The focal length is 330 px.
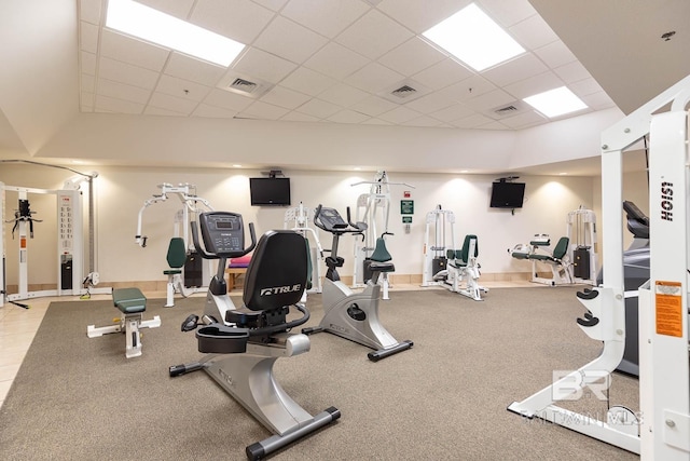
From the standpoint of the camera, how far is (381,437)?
1.94 m

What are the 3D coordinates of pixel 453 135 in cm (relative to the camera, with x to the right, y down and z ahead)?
(220, -193, 671)

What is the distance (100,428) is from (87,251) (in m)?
5.42

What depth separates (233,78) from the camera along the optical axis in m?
4.36

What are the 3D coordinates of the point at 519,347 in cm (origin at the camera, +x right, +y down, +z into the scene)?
(182, 122, 346)

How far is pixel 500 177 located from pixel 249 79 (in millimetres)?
6110

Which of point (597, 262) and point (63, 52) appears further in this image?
point (597, 262)

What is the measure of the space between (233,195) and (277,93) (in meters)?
2.70

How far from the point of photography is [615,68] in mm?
3021

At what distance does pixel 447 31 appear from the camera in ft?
11.2

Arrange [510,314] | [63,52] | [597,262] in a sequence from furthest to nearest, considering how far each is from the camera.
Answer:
[597,262] → [510,314] → [63,52]

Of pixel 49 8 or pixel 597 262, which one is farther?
pixel 597 262

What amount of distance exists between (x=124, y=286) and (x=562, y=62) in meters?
7.79

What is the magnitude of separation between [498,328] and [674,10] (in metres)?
3.30

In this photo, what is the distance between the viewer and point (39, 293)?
5633 millimetres

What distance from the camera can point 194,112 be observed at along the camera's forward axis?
554 centimetres

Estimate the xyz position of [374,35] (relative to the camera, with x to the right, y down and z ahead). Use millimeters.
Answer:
(306, -2016, 3410)

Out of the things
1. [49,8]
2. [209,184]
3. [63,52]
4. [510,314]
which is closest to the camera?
[49,8]

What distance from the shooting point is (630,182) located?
766 cm

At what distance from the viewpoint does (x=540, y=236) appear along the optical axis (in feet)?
24.7

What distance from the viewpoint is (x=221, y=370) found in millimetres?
2482

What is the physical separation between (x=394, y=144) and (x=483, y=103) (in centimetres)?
184

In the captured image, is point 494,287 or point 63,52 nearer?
point 63,52
